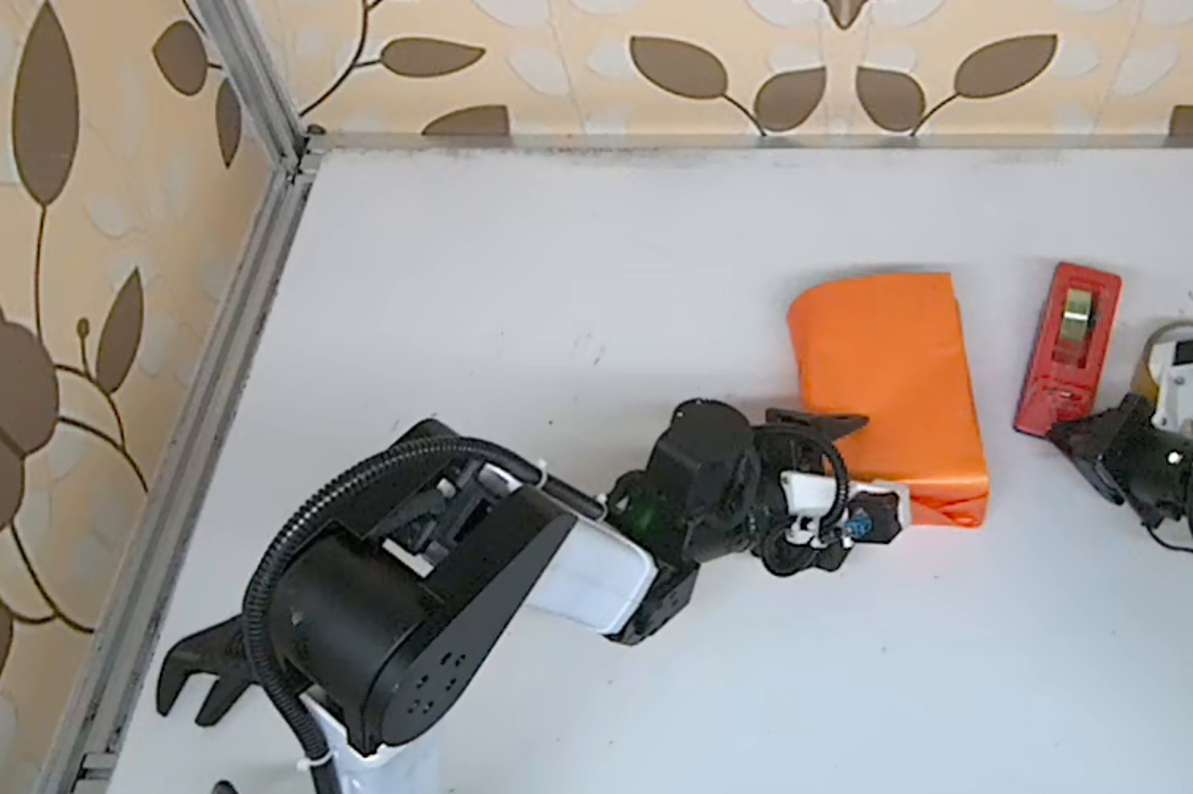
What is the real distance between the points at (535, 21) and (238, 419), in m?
0.460
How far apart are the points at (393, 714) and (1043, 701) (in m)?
0.589
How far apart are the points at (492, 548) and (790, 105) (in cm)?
78.1
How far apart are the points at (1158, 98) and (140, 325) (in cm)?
100.2
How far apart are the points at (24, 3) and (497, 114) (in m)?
0.463
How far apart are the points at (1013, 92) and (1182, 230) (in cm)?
22.1
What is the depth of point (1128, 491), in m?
0.889
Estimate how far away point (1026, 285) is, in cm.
108.9
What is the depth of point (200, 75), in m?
1.123
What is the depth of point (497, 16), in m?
1.143
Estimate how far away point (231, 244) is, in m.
1.203
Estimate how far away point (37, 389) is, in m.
0.888
